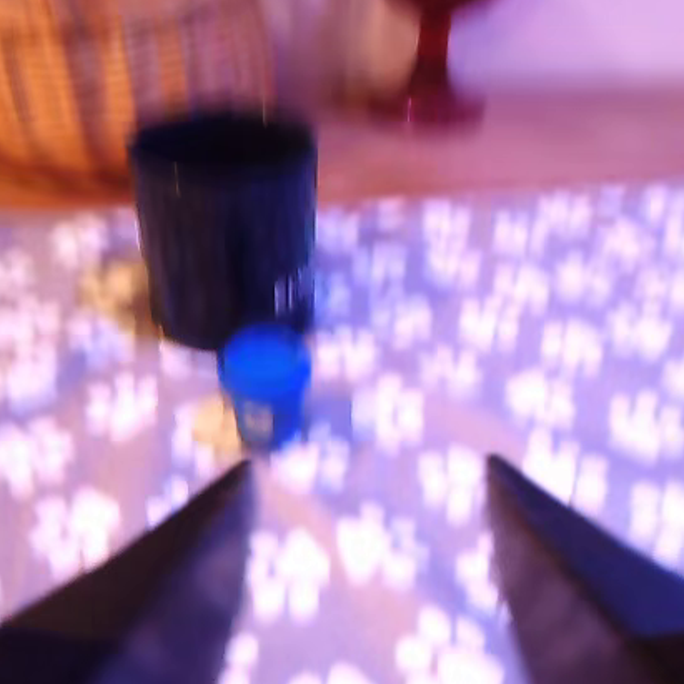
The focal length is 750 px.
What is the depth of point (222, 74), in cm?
44.7
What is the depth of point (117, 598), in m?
0.083
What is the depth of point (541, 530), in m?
0.098
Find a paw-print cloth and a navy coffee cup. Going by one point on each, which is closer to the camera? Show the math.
Paw-print cloth: pixel (651, 345), depth ~ 35.7 cm
Navy coffee cup: pixel (225, 182), depth ~ 29.0 cm
Compare the depths: 29.0 < 35.7
Closer: navy coffee cup
